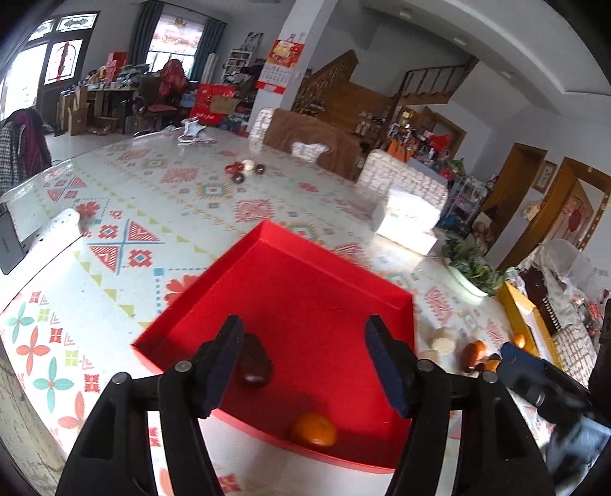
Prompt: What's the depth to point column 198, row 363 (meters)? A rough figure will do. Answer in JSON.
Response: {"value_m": 0.07}

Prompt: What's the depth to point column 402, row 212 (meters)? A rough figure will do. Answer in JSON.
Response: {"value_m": 0.48}

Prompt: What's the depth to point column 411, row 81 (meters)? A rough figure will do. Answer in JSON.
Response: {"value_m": 3.45}

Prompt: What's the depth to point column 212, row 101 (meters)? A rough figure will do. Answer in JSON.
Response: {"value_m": 2.09}

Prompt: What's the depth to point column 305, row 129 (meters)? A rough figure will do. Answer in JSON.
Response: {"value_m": 0.88}

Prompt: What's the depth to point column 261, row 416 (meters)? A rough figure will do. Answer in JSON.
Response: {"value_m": 0.16}

